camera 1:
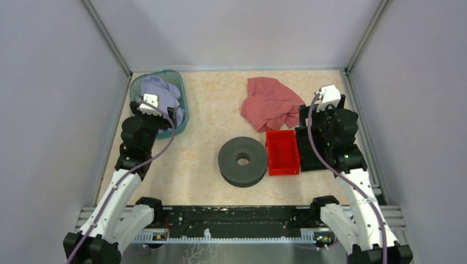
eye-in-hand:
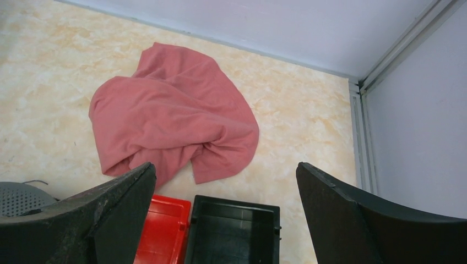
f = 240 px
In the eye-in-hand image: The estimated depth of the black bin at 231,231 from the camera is 384 mm.
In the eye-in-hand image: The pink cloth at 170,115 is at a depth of 404 mm.
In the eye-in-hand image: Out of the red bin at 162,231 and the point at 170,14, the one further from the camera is the point at 170,14.
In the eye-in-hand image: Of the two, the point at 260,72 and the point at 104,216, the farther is the point at 260,72.
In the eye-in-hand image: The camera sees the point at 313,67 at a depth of 637 mm.
